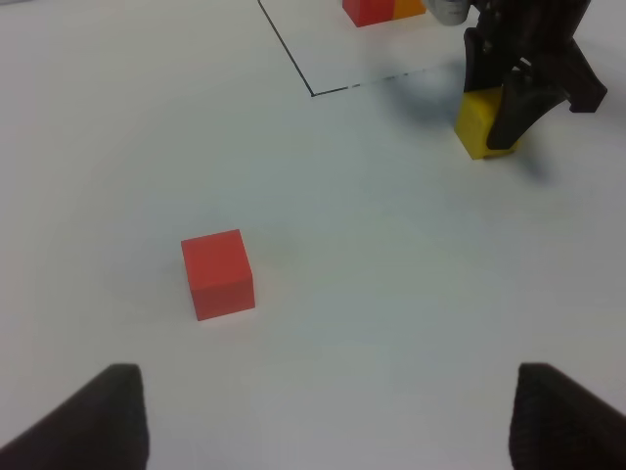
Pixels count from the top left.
**Do you know how wide the red block at pixel x=216, y=258 is?
[A] 0.9 centimeters [B] 3.9 centimeters [C] 1.8 centimeters [D] 0.4 centimeters**
B

**Out of the yellow block at pixel x=479, y=105 and the red block at pixel x=216, y=258, which is closer in?
[A] the yellow block [B] the red block**
B

**How long is the red block at pixel x=216, y=258 in actual size?
[A] 2.8 centimeters [B] 5.4 centimeters [C] 1.4 centimeters**
B

